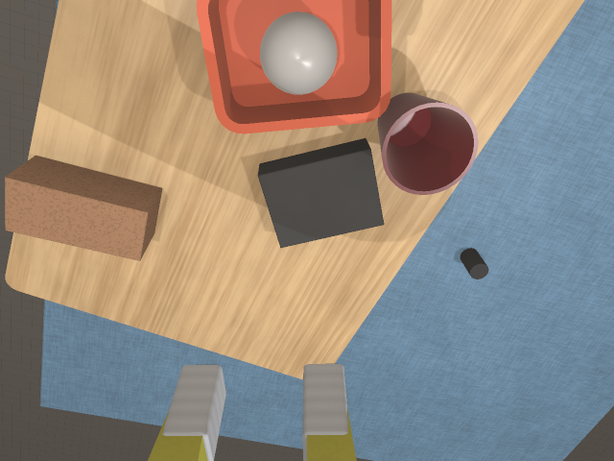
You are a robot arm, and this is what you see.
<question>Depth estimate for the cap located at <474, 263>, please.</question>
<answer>43.6 cm</answer>
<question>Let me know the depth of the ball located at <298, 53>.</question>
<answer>30.4 cm</answer>
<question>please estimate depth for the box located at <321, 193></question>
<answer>38.9 cm</answer>
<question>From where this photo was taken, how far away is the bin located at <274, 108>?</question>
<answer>36.6 cm</answer>
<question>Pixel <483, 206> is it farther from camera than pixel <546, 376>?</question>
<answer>no</answer>
